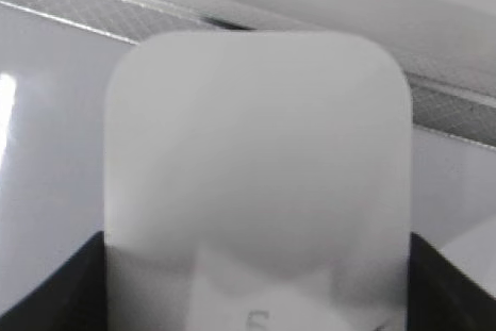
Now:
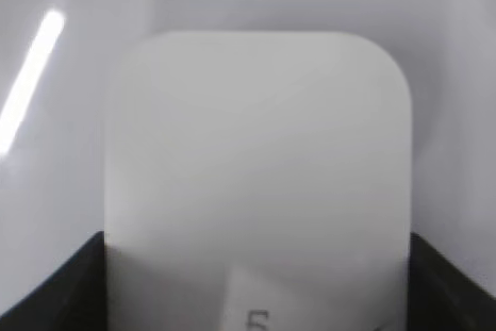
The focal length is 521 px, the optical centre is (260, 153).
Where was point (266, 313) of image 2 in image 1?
moved
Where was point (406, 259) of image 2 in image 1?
on the gripper
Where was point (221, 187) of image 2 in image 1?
out of view
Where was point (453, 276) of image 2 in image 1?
on the gripper
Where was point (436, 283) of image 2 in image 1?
on the gripper
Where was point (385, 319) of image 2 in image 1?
moved
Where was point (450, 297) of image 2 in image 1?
on the gripper
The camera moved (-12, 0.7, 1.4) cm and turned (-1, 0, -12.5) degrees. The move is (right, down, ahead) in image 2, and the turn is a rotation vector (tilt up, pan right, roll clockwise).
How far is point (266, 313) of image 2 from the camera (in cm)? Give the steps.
Same point in image 1: it moved, so can't triangulate
Estimated depth: about 10.3 cm
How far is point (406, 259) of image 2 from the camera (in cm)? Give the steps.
Same point in image 1: it moves with the camera, so can't triangulate
Estimated depth: about 10.3 cm
